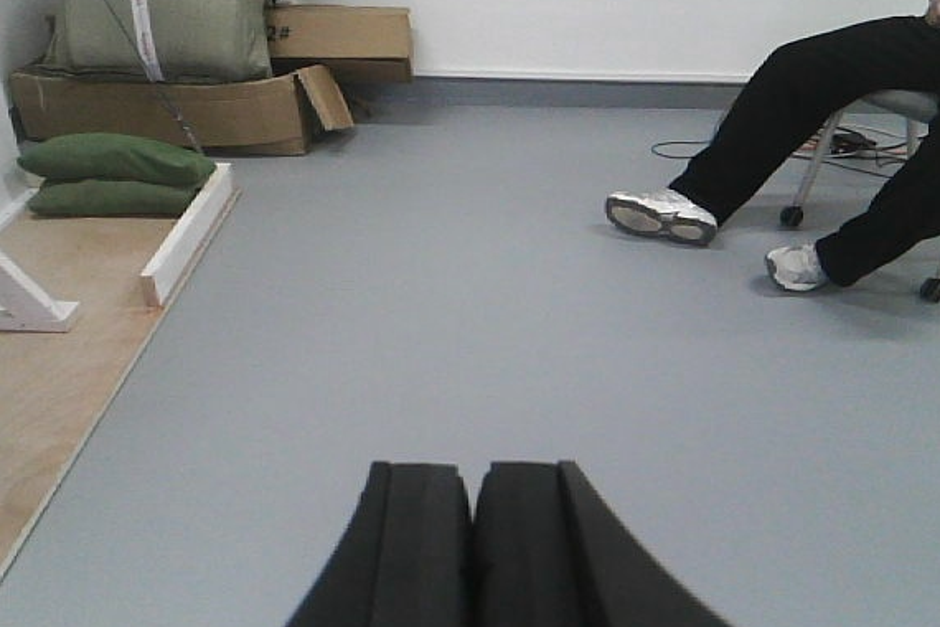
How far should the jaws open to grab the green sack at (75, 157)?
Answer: About 0.12 m.
